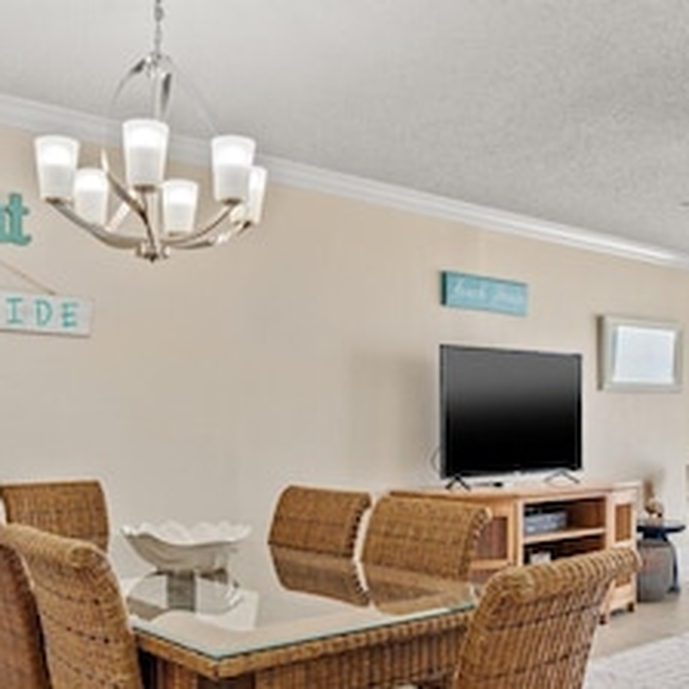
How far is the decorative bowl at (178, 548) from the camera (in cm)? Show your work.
Edges: (122, 532), (249, 534)
Physical size ≈ 35.3 cm
Size in the image = √((249 − 122)² + (534 − 532)²) = 127 px
Focal length ≈ 890 px
Depth = focal length × physical size ÷ size in the image = 890 × 35.3 ÷ 127 = 247.4 cm
